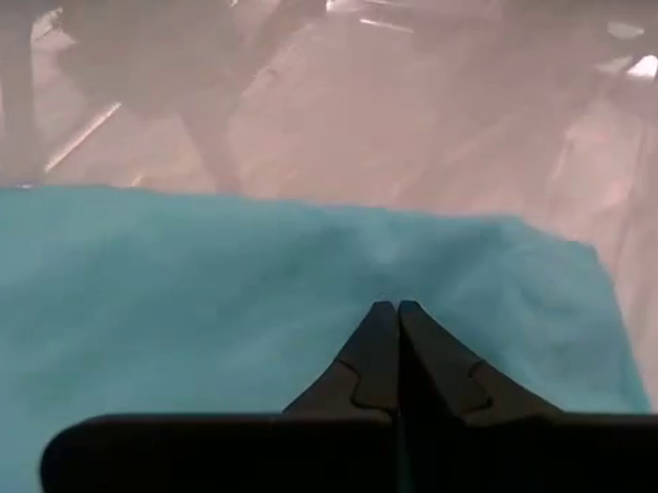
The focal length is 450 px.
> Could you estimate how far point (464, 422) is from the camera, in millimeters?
about 55 mm
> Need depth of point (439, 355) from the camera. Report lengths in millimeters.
about 74 mm
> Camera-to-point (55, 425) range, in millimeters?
about 122 mm
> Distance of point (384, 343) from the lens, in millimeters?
about 79 mm
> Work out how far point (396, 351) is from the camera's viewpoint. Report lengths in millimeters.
about 77 mm
